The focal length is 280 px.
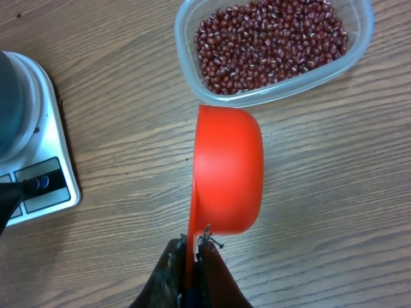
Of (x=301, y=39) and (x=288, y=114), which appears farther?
(x=288, y=114)

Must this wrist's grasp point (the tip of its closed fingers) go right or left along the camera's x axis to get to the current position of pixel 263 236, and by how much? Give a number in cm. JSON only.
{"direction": "right", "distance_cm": 6.4}

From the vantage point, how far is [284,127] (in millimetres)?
299

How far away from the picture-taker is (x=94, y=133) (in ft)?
1.129

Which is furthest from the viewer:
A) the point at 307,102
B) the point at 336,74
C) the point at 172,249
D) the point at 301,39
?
the point at 307,102

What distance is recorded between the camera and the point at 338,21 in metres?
0.252

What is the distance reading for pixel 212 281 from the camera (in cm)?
6.5

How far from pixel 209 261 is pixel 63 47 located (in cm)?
38.4

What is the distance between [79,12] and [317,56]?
30.6 cm

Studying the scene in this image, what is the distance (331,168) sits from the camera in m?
0.288

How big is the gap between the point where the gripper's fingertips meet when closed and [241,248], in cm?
22.1

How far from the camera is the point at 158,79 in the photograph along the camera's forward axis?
33.2 cm

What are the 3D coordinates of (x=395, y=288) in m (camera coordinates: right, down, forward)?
(0.182, 0.130, 0.270)

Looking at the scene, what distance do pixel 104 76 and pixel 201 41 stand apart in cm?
14.2

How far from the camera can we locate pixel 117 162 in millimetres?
336

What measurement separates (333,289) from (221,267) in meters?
0.265

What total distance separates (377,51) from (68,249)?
418mm

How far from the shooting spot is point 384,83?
0.926ft

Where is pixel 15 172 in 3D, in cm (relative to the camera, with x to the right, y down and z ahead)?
(-23.8, 2.3, 34.0)

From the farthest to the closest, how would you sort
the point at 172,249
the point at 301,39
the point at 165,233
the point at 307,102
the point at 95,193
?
the point at 95,193
the point at 165,233
the point at 307,102
the point at 301,39
the point at 172,249

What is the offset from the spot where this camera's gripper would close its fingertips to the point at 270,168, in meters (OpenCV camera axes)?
(0.072, -0.019, 0.205)

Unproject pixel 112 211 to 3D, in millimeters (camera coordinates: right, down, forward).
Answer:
(-113, 70, 333)

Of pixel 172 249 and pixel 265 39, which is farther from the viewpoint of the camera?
pixel 265 39

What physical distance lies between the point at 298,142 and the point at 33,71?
1.072 feet

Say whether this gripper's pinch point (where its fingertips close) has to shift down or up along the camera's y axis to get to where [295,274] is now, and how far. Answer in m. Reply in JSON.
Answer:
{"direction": "down", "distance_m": 0.091}

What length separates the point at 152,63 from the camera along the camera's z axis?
334mm
